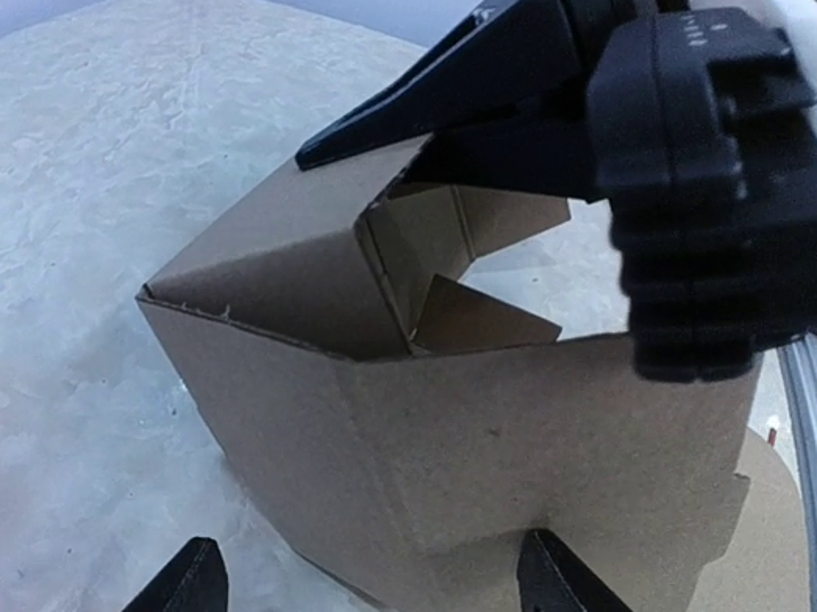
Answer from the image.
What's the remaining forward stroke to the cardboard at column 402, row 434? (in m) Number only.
0.01
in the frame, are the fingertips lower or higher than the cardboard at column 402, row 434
lower
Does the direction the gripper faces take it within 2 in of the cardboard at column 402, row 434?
yes
